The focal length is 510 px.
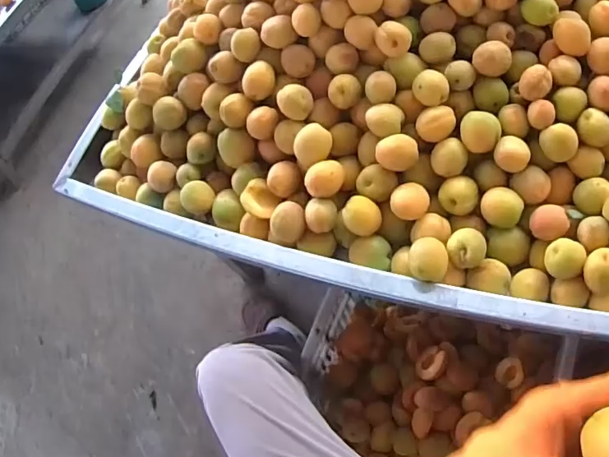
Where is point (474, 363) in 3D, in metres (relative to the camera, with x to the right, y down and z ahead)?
(0.236, 0.202, 0.690)

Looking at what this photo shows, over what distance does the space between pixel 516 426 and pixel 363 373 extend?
0.500m

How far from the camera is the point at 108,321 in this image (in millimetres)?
1111

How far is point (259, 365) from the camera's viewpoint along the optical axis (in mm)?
551

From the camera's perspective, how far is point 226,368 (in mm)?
543

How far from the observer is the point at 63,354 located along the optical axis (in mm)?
1103

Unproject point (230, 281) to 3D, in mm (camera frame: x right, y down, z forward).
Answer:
(-164, 115, 1093)

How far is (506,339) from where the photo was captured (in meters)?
0.712

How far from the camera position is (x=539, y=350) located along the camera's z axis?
0.679m

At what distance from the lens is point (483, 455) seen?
0.763 feet

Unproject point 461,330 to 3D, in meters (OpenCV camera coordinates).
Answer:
(0.227, 0.155, 0.718)

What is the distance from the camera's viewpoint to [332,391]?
0.737 metres

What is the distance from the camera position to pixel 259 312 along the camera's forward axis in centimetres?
98.2
